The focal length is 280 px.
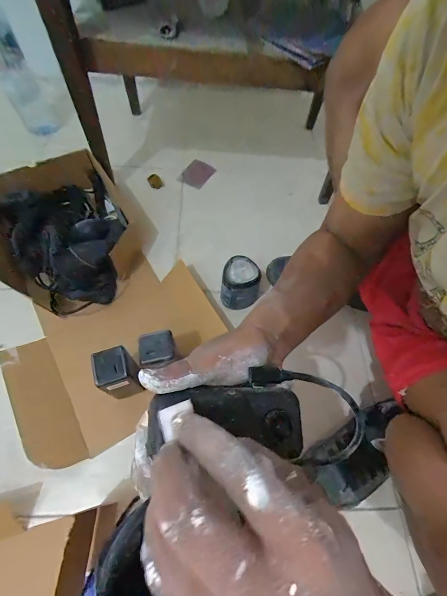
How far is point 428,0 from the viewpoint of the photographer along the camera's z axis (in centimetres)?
19.5

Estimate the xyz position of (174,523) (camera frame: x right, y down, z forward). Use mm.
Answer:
(-18, 85, 108)

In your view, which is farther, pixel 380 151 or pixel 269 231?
pixel 269 231

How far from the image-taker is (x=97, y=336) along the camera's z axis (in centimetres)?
61.6

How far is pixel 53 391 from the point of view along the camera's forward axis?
541 mm

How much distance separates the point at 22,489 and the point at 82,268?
1.349ft

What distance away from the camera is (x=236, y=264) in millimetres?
567

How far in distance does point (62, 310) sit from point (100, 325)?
81mm

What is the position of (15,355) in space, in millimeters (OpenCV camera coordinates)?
(-411, 113, 561)

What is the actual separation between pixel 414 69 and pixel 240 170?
0.759 meters

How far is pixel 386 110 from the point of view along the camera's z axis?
24.5cm

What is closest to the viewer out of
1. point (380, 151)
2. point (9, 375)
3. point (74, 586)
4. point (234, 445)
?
point (234, 445)

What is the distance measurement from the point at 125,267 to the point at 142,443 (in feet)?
1.695

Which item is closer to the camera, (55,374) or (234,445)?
(234,445)

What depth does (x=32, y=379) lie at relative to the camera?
544mm

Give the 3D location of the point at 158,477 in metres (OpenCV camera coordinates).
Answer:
(-0.029, 0.081, 0.128)

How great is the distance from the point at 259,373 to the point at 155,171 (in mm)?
854

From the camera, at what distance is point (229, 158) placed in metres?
0.941

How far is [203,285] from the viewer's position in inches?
26.92

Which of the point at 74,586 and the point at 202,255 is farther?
the point at 202,255

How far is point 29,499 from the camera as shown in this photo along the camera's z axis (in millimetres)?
475

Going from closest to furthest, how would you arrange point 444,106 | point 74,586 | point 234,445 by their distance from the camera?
point 234,445 → point 444,106 → point 74,586

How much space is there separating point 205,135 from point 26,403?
902 mm
